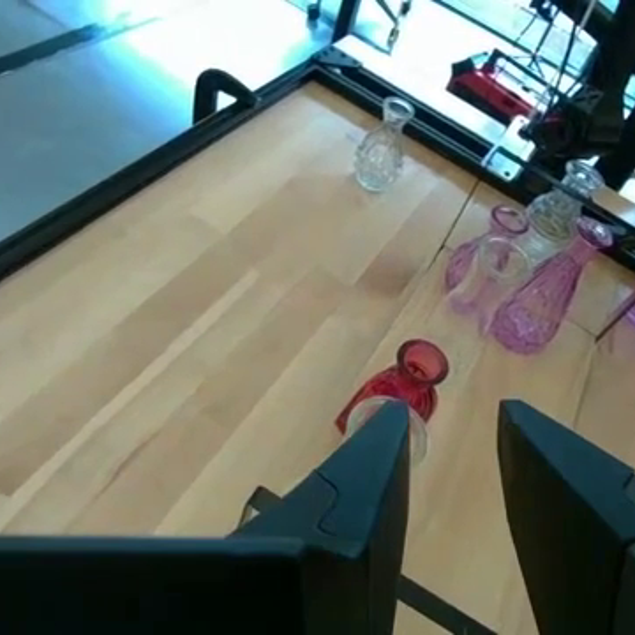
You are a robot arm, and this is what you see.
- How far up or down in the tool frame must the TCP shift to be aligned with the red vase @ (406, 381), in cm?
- down 12.4 centimetres
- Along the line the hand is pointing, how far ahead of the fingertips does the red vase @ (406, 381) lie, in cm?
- 27.2 centimetres
